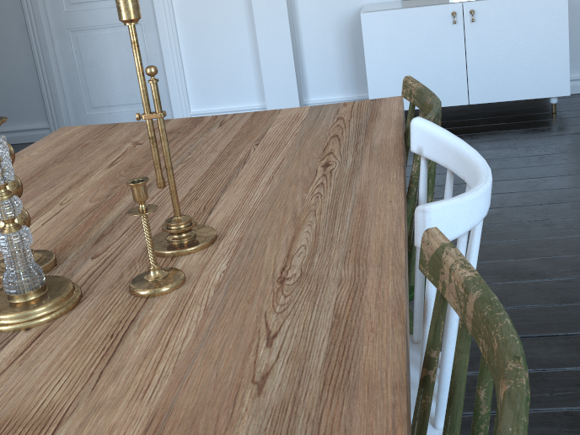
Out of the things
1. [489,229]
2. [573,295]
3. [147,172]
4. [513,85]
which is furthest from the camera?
[513,85]

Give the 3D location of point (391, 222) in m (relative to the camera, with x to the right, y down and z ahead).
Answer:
(0.16, 0.01, 1.18)

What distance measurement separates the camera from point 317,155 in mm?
1614

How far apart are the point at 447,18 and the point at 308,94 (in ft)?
3.96

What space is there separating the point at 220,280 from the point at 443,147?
437 mm

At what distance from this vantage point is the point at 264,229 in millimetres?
1241

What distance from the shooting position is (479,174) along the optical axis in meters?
1.07

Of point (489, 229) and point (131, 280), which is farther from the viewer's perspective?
point (489, 229)

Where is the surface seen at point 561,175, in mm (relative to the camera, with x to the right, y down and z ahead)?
(1257, -191, 3366)

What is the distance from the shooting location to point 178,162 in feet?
5.65

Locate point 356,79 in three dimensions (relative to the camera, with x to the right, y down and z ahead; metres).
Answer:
(0.45, -0.94, 5.00)

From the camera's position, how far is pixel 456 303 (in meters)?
0.78

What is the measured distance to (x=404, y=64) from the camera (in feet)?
14.3

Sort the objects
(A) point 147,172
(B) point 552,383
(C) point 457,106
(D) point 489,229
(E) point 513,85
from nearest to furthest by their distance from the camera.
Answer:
(A) point 147,172
(B) point 552,383
(D) point 489,229
(E) point 513,85
(C) point 457,106

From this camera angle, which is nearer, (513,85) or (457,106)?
(513,85)

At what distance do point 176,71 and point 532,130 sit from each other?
96.0 inches

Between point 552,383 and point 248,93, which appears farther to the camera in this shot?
point 248,93

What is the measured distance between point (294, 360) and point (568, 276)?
1.84 m

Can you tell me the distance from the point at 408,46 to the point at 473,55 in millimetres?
389

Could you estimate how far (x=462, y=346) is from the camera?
30.9 inches

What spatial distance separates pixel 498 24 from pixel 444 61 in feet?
1.25

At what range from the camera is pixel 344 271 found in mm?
1044

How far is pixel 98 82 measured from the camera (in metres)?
5.33
